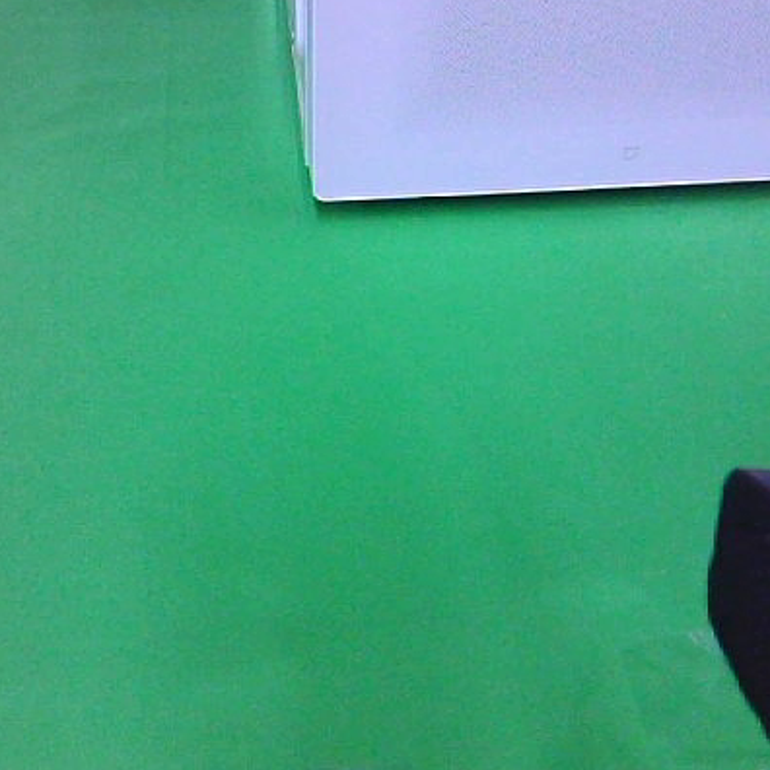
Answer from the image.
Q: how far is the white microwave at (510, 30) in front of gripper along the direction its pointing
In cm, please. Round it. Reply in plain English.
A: Along where the gripper points, the separation between its tips and the white microwave at (510, 30) is 39 cm.
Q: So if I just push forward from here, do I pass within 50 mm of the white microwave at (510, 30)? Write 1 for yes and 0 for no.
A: 0
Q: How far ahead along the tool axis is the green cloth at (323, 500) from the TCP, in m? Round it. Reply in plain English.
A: The approach depth from the fingertips to the green cloth at (323, 500) is about 0.27 m.
